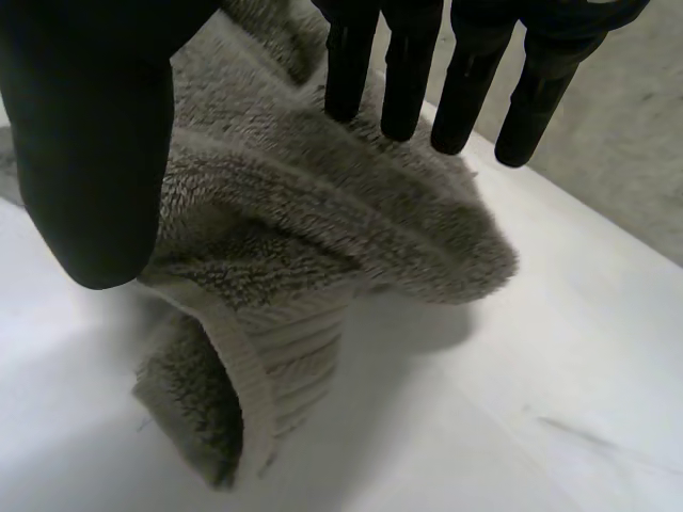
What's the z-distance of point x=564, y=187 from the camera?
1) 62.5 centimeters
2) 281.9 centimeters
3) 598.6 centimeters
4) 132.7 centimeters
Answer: 1) 62.5 centimeters
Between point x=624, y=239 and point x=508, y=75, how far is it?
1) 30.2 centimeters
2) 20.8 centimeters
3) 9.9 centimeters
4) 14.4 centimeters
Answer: 1) 30.2 centimeters
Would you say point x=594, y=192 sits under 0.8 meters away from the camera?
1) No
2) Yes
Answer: 2) Yes
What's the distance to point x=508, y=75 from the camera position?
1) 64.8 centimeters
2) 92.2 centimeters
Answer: 1) 64.8 centimeters
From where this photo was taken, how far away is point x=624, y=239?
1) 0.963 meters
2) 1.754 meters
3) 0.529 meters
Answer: 3) 0.529 meters
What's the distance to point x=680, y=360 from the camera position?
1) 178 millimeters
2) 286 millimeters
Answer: 2) 286 millimeters
